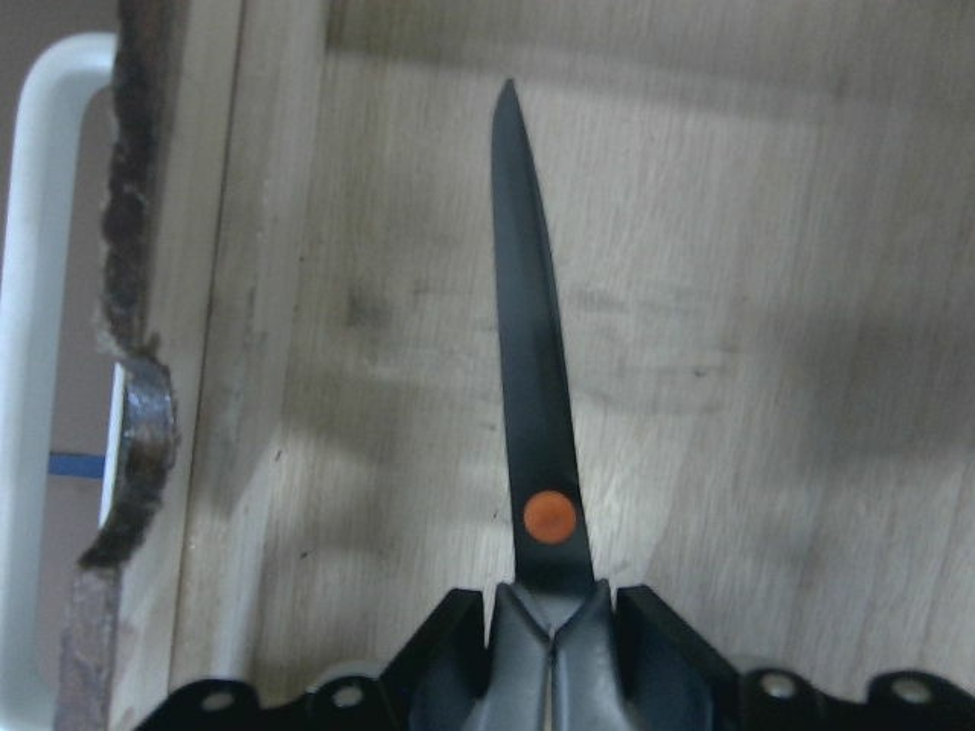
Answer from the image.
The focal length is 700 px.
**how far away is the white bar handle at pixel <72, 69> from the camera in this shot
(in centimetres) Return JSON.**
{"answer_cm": 15.1}

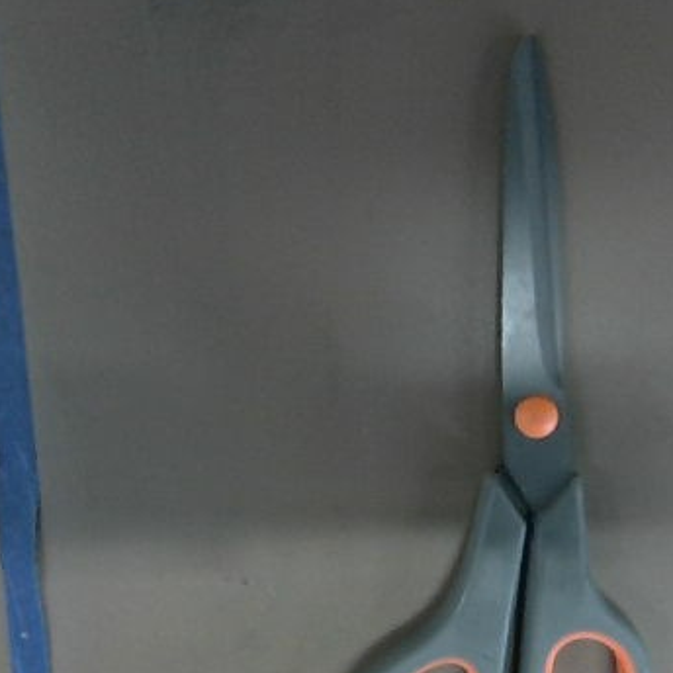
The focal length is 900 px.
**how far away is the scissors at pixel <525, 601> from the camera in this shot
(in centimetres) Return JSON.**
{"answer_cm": 22.5}

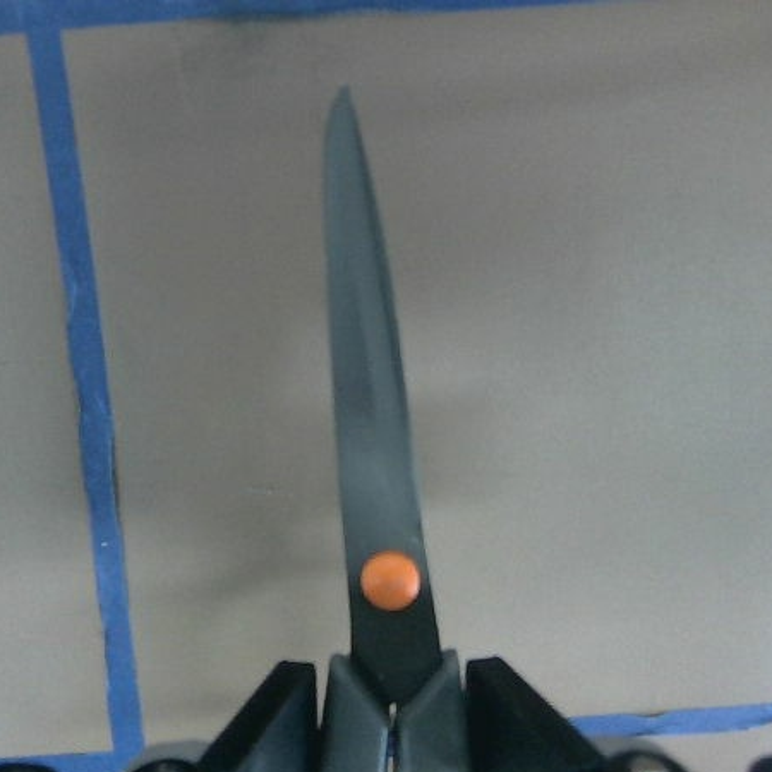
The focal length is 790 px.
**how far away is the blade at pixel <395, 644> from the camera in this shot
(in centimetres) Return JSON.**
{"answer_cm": 14.5}

